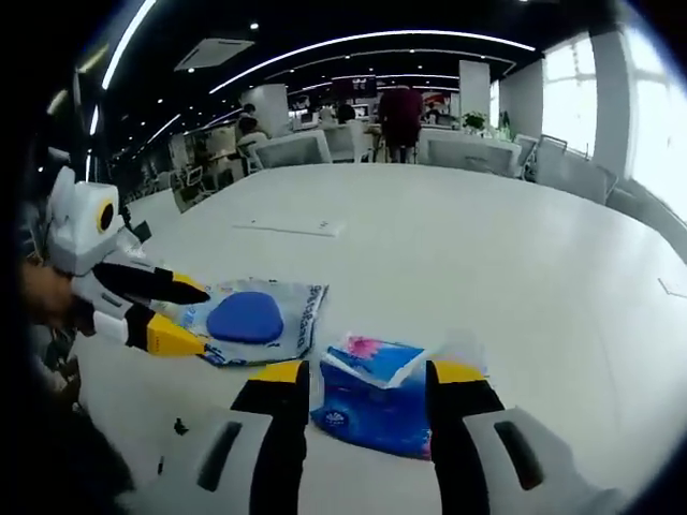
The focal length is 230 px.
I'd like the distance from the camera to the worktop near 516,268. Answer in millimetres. 307 mm
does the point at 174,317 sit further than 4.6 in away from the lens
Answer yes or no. yes
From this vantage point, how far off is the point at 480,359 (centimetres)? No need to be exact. 20 cm
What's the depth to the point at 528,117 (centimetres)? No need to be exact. 242 cm
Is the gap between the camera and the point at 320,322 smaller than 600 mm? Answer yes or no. yes
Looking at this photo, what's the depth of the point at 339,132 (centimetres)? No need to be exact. 204 cm
